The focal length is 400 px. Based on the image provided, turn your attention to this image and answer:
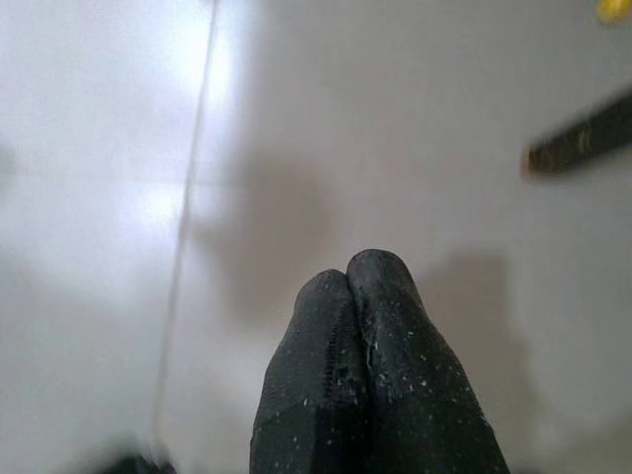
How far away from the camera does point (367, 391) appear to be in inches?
2.45
